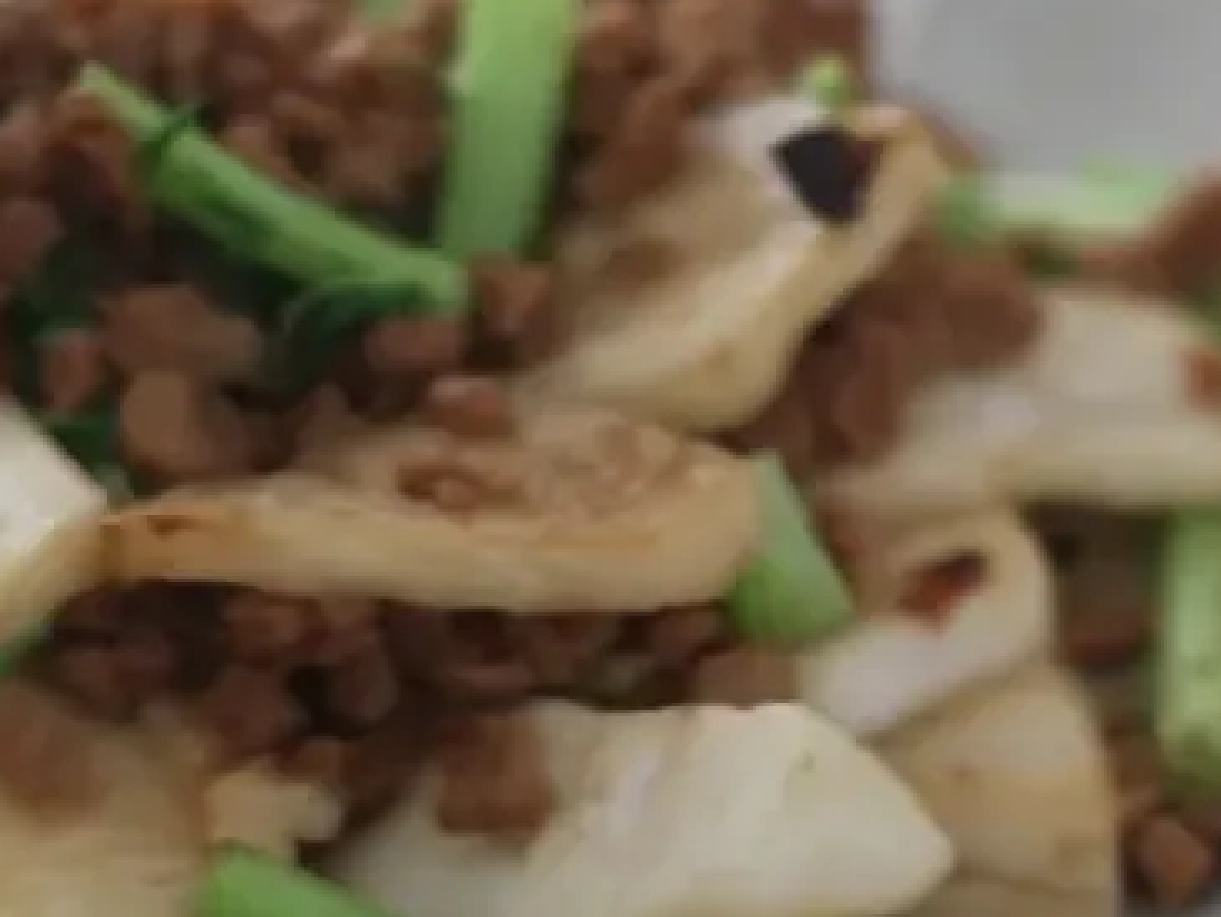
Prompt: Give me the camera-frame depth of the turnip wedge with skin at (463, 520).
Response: 39.3 cm

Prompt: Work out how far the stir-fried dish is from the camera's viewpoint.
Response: 39.3 cm

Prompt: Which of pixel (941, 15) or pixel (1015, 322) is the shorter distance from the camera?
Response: Pixel (1015, 322)

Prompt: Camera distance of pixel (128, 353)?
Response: 40.9 cm

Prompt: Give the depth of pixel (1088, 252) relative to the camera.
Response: 45.9 cm

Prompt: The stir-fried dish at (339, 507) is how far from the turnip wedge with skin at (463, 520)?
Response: 0.9 cm

